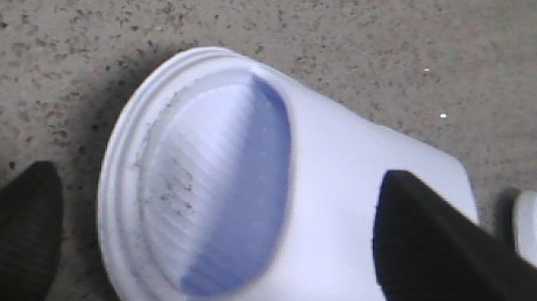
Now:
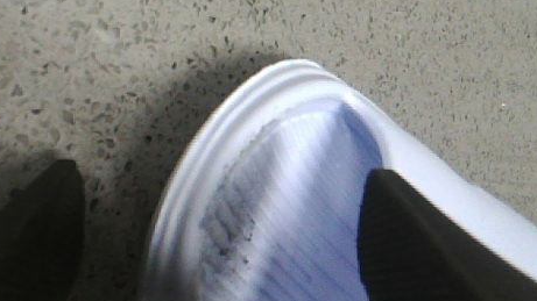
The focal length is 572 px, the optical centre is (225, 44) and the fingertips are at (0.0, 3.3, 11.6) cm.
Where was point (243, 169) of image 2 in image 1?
[169, 132]
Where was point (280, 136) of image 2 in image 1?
[200, 105]
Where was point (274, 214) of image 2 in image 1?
[209, 169]
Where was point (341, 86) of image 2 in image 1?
[248, 61]
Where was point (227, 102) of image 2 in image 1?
[145, 82]
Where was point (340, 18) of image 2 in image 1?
[251, 14]
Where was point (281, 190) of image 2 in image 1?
[212, 149]
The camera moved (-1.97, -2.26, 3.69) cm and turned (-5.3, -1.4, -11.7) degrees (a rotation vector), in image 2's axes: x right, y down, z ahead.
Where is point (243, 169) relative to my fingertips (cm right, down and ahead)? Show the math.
In image 1: (169, 132)
Lens distortion: small
Corrected for the turn = (169, 132) rotated by (5.3, 1.4, 11.7) degrees = (172, 67)
Parallax in y = 67 - 169 = -102 px
Pixels from centre = 67 - 44 = 23 px
Depth = (focal length * move down - pixels from centre * move ahead) / parallax = (572 * (-2.26) - 23 * 3.69) / (-102) = (-1292.72 - 84.87) / (-102) = -1377.59 / (-102) = 13.5 cm
Right of the camera = (x - centre x) * depth / focal length = (243 - 225) * 13.5 / 572 = 0.4 cm
Down from the camera = (y - centre y) * depth / focal length = (169 - 44) * 13.5 / 572 = 3.0 cm
Offset = (right, down, depth) - fingertips = (0.4, 3.0, 13.5) - (0.0, 3.3, 11.6) = (0.4, -0.3, 1.9) cm
Would closing now pinch that exact spot? no
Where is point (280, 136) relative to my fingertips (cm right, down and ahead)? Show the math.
In image 1: (200, 105)
Lens distortion: small
Corrected for the turn = (200, 105) rotated by (5.3, 1.4, 11.7) degrees = (208, 47)
Parallax in y = 47 - 136 = -89 px
Pixels from centre = 47 - 44 = 3 px
Depth = (focal length * move down - pixels from centre * move ahead) / parallax = (572 * (-2.26) - 3 * 3.69) / (-89) = (-1292.72 - 11.07) / (-89) = -1303.79 / (-89) = 14.6 cm
Right of the camera = (x - centre x) * depth / focal length = (280 - 225) * 14.6 / 572 = 1.4 cm
Down from the camera = (y - centre y) * depth / focal length = (136 - 44) * 14.6 / 572 = 2.3 cm
Offset = (right, down, depth) - fingertips = (1.4, 2.3, 14.6) - (0.0, 3.3, 11.6) = (1.4, -1.0, 3.0) cm
Would closing now pinch that exact spot? no
